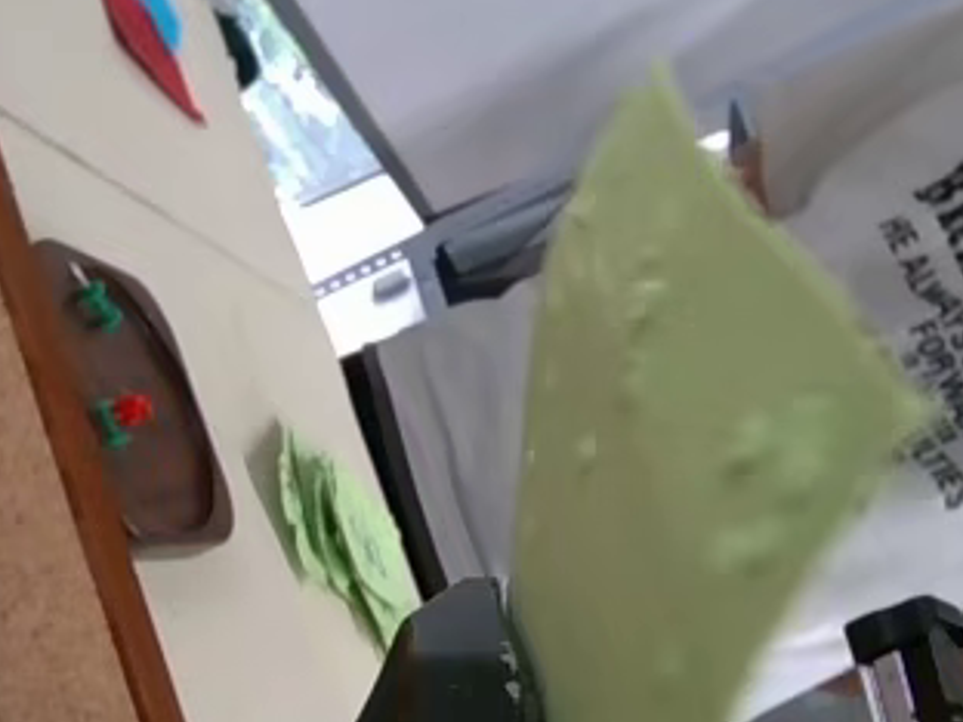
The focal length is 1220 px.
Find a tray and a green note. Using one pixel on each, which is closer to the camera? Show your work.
Tray: pixel (168, 479), depth ≈ 35.1 cm
Green note: pixel (739, 433), depth ≈ 6.7 cm
Depths: 6.7 < 35.1
Closer: green note
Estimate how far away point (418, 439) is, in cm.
85.0
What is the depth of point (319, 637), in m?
0.45
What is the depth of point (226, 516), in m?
0.38
